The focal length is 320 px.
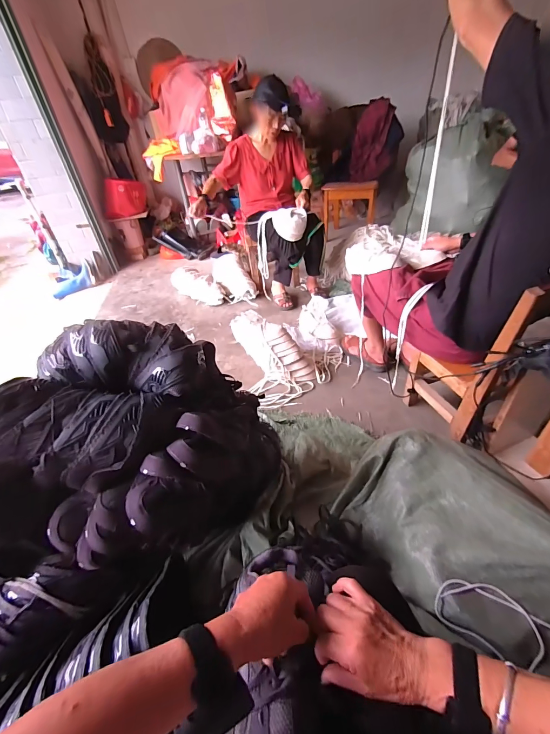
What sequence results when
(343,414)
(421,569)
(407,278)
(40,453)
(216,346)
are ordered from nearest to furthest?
(40,453) → (421,569) → (407,278) → (343,414) → (216,346)

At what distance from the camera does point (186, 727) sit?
29.4cm

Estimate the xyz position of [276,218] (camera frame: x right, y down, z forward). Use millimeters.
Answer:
(11, -840, 1816)

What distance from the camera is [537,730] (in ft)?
0.88

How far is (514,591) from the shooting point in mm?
637

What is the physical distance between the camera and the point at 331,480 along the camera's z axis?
3.346ft

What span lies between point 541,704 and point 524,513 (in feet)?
1.86

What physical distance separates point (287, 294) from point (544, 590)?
1725mm

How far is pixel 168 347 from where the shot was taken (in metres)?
0.66

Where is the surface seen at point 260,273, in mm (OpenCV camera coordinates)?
(-95, -617, 2123)

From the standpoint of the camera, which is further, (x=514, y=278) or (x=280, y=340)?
(x=280, y=340)

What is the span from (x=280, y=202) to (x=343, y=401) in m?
1.33

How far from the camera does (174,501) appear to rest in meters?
0.62

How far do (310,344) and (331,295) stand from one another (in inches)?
27.44

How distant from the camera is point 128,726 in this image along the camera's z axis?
0.771 feet

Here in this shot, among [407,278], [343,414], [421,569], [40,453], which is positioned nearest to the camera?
[40,453]

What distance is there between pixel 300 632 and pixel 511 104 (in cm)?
97.9

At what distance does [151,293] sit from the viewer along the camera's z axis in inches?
97.81

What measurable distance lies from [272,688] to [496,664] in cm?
23.5

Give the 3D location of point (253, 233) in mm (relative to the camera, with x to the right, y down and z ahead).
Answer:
(-136, -832, 1995)

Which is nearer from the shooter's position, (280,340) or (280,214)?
(280,340)

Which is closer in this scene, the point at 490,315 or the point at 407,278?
the point at 490,315

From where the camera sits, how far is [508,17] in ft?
2.00
